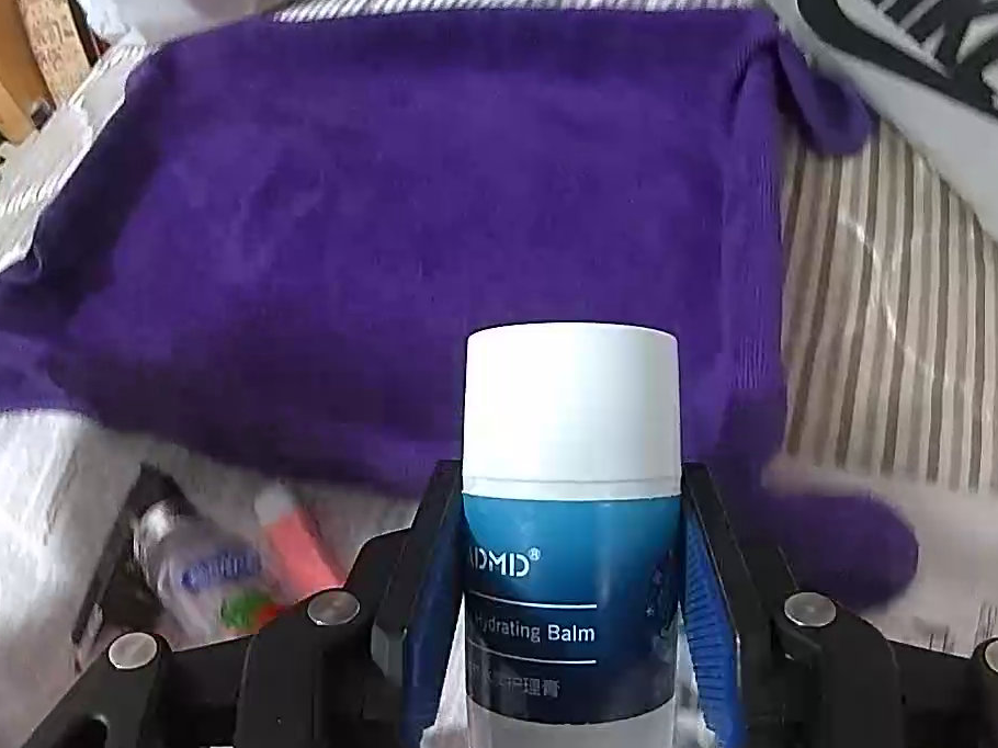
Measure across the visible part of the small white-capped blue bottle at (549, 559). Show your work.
True size ≈ 3.2 cm
Opposite edges: (465, 560), (678, 558)
Apparent size = √((678 - 465)² + (560 - 558)²) = 213 px
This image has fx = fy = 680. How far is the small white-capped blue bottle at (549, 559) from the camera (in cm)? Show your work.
Distance from the camera = focal length × true size / apparent size = 680 × 3.2 / 213 = 10.2 cm
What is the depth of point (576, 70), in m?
0.286
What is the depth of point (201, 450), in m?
0.219
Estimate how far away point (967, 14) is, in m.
0.186
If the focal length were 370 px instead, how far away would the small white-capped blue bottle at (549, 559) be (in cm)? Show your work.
Distance from the camera = focal length × true size / apparent size = 370 × 3.2 / 213 = 5.6 cm
